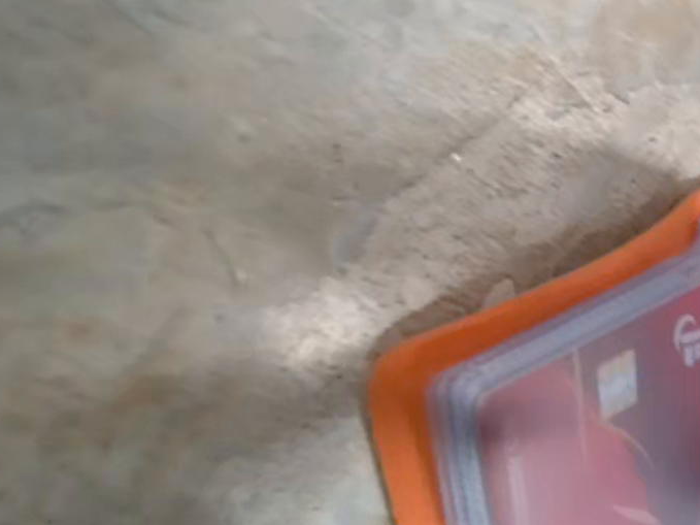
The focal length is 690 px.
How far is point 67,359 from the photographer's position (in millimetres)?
92

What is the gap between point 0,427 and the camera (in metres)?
0.09

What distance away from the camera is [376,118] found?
0.10m

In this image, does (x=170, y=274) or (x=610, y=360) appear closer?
(x=170, y=274)

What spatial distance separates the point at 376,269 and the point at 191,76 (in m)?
0.04

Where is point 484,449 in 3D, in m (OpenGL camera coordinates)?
(0.022, -0.028, -0.110)

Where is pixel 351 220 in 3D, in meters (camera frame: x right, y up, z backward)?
(0.001, 0.006, -0.101)

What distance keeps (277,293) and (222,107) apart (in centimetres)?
2.5

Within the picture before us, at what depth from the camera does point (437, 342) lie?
0.357 feet

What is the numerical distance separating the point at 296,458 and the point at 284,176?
0.130 ft

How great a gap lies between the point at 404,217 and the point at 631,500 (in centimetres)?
7.1

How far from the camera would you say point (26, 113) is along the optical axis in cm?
8.3

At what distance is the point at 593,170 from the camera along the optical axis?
4.57 inches

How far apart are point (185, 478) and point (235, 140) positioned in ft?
0.14

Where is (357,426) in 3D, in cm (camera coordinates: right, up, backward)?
(0.2, -2.3, -11.1)

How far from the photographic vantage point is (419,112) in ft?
0.33

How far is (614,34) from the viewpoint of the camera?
0.11 metres

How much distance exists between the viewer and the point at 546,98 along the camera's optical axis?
0.11m

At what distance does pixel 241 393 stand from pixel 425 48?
0.168ft

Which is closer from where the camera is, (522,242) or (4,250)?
(4,250)
